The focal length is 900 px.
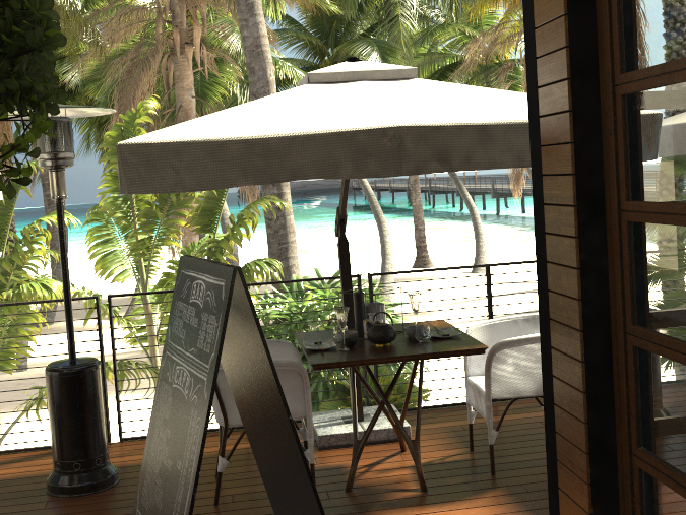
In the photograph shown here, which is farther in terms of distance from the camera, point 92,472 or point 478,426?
point 478,426

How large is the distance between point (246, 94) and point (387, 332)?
2275cm

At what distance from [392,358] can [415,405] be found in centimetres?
550

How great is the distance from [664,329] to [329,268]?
3706 centimetres

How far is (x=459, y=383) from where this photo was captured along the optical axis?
1550 cm

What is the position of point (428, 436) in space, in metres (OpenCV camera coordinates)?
(0.54, 1.13, 5.73)

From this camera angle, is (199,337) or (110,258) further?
(110,258)

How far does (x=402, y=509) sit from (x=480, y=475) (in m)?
0.61

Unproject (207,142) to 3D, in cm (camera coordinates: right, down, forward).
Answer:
(-56, -48, 373)

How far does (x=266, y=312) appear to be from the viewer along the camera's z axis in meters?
11.2

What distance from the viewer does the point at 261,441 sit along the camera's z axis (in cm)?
371

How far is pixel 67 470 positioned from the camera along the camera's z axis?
5.09 metres

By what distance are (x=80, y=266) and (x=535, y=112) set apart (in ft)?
160

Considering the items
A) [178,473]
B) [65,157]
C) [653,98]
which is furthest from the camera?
[65,157]

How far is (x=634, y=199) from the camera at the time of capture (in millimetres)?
3161

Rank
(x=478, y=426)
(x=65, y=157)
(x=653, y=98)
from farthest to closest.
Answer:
(x=478, y=426) → (x=65, y=157) → (x=653, y=98)

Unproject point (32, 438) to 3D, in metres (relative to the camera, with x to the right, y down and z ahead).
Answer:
(-4.67, 2.72, 13.69)

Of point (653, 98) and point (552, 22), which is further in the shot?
point (552, 22)

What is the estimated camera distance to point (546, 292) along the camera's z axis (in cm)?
369

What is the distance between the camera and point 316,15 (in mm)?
32446

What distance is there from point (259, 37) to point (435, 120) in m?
8.45

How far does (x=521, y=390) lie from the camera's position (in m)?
4.91

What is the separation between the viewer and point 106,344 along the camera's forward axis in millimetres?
22250
